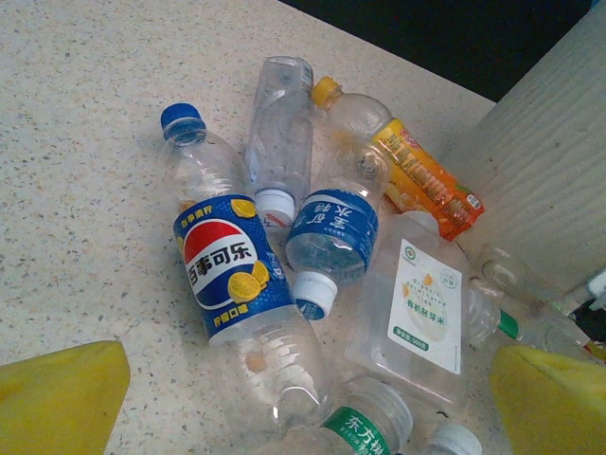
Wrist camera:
Input: Ignoring left-right and up-down, how far ahead of the fingers along the gripper's pointing direction is the white label at (x=426, y=303)?
Output: 147 millimetres
Input: how much left or right till im lined up with the blue-labelled bottle at (x=268, y=369)
Output: left by 21 millimetres
Input: How far must the end effector move forward until its tips are level with the blue-labelled bottle at (x=268, y=369)?
Output: 71 millimetres
